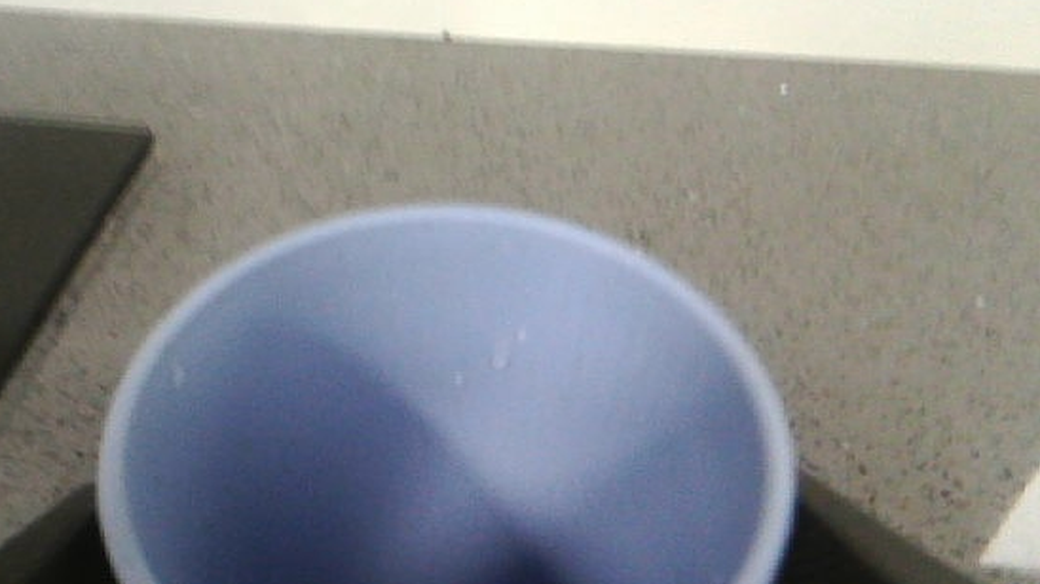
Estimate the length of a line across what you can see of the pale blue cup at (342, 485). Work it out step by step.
Real size: about 7.1 cm
Endpoints: (99, 485), (794, 485)
Size in pixels = 794 - 99 = 695 px
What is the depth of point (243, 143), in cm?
36.1
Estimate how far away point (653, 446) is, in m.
0.123
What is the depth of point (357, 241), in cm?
12.1
